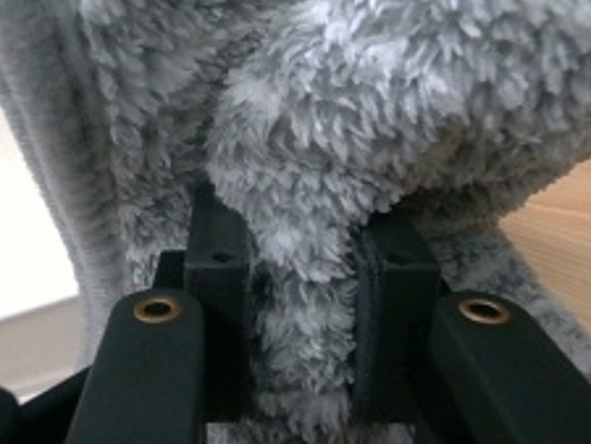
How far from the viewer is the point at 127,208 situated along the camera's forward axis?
0.10 m

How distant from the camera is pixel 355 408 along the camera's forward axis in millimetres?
89

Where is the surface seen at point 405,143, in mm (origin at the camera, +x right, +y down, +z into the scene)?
(15, -11, 83)

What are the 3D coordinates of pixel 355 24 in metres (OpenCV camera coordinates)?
(0.008, -0.028, 0.081)

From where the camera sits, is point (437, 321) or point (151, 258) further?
point (151, 258)

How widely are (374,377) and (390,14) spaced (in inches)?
2.02

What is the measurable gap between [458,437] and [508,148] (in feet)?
0.13

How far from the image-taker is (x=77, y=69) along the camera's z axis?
8.2 centimetres

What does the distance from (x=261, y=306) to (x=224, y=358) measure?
1.1cm

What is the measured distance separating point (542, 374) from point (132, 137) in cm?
6.4

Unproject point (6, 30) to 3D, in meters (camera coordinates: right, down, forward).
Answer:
(-0.041, -0.027, 0.076)

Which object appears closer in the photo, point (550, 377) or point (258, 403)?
point (550, 377)

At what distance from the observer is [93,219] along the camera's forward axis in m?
0.10

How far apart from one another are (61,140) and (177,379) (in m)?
0.05

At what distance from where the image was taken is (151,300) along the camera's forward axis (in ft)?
0.25

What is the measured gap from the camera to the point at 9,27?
7.6cm

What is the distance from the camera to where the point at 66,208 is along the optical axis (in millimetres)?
95

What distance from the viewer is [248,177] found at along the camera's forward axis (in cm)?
9.1

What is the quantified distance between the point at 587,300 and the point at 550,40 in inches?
8.04

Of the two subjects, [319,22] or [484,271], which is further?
[484,271]

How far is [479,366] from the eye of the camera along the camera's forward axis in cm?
6.6
